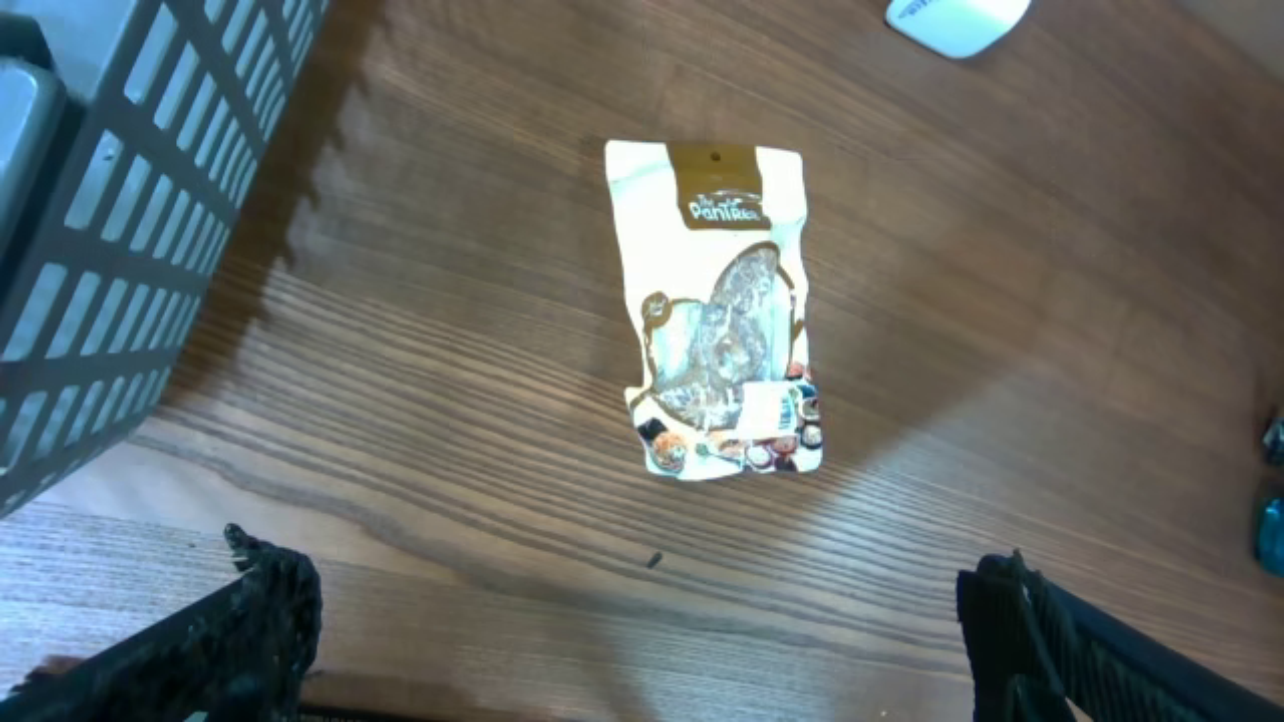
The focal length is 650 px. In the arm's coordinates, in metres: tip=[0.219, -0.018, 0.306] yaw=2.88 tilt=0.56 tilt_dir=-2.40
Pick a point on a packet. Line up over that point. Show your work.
Packet: at (707, 199)
Where the gripper would land: (473, 418)
Offset right in the image: about 0.146 m
Offset up in the image: about 0.144 m
Image right, in the arm's axes = (cos(yaw), sin(yaw)) = (cos(2.88), sin(2.88)) = (-0.966, 0.259)
Image up, in the arm's axes = (-sin(yaw), cos(yaw)) = (-0.259, -0.966)
Move = offset right * image right + offset up * image up = 0.146 * (-0.966, 0.259) + 0.144 * (-0.259, -0.966) = (-0.178, -0.101) m
Target = tip + move = (0.219, -0.018) + (-0.178, -0.101) = (0.041, -0.119) m
Length of the move = sqrt((-0.178)^2 + (-0.101)^2) = 0.205 m
Lined up before moving (within 0.02 m)? 0.205 >= 0.02, so no
